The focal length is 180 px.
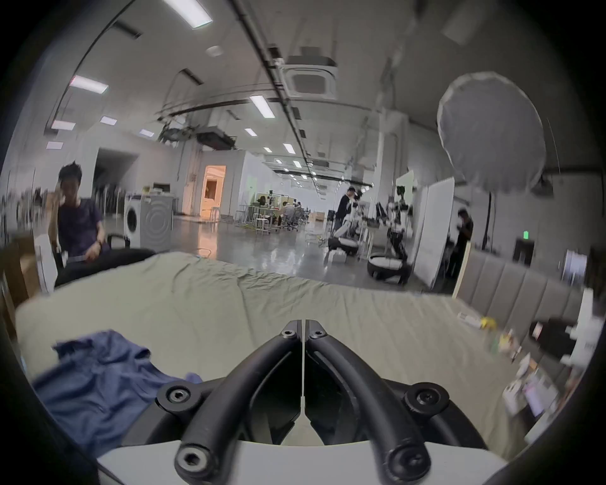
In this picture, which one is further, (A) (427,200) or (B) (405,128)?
(B) (405,128)

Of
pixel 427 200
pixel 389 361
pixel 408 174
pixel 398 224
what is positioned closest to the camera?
pixel 389 361

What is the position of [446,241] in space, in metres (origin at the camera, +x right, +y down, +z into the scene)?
(2.134, -0.026, 2.127)

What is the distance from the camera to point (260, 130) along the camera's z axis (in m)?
6.389

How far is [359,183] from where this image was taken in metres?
7.043

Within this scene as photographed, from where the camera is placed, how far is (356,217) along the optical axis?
12.667 feet

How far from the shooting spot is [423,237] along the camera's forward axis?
294.0 centimetres

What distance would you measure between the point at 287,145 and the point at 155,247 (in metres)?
6.628

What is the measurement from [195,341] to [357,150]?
7.999 meters

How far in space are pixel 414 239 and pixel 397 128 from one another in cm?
449.8

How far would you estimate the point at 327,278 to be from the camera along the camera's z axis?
2492mm

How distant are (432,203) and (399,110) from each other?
258.2cm

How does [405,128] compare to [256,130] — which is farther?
[256,130]

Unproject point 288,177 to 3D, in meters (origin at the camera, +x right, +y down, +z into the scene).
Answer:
(-0.642, -2.780, 7.220)

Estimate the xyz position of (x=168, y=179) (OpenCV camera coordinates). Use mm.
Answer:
(-5486, -2614, 5679)

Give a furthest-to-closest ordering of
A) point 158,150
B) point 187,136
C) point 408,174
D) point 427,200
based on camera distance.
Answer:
point 187,136 → point 158,150 → point 408,174 → point 427,200

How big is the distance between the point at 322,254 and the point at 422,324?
328.7cm

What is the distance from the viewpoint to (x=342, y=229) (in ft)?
13.207

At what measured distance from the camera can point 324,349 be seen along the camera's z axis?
0.249 feet

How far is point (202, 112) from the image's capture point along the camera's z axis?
500.5 centimetres

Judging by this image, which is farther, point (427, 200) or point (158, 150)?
point (158, 150)

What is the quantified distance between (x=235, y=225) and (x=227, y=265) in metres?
5.328

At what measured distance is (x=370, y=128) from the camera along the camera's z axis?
5641 millimetres
